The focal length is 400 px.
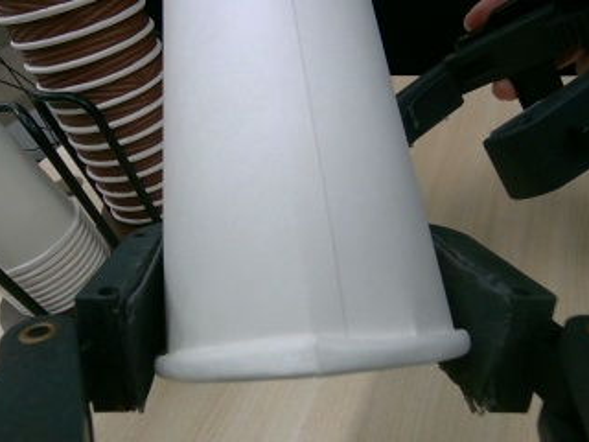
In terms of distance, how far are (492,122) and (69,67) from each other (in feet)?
1.05

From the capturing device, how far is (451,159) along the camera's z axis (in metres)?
0.32

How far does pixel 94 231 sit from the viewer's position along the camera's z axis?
27.1 centimetres

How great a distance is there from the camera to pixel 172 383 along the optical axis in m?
0.22

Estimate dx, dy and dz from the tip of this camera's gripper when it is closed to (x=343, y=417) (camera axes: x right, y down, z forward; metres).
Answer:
(0.023, 0.088, 0.083)

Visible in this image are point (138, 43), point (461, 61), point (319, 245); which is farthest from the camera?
point (138, 43)

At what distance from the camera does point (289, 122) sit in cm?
7.1

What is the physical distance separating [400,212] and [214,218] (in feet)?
0.11

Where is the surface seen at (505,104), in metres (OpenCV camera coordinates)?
(0.182, -0.102, 0.363)

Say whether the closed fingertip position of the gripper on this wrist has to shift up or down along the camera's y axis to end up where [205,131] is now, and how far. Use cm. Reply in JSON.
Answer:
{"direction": "up", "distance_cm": 2.5}

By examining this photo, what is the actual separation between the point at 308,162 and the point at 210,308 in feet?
0.10

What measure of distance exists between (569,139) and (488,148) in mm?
21

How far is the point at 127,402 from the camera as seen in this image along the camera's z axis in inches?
2.71

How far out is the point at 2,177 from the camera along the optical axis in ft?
0.68

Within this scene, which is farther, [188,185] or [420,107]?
[420,107]

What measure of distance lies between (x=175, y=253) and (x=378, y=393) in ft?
0.54

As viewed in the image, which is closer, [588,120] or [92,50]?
[588,120]

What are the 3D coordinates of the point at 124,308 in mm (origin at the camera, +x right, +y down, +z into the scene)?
(-29, 15, 65)

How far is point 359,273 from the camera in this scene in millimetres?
64

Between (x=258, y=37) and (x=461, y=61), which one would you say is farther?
(x=461, y=61)

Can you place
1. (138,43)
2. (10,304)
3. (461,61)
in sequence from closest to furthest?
(461,61) < (138,43) < (10,304)

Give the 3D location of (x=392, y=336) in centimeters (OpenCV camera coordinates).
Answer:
(1.5, 1.8, 6.2)

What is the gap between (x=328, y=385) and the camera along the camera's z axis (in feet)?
0.69

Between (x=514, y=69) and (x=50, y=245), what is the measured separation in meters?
0.27

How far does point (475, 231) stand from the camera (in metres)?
0.27

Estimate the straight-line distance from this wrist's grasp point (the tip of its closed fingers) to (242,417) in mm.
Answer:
132

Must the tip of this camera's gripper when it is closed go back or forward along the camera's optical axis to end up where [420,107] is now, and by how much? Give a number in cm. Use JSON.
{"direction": "forward", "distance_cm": 8.9}
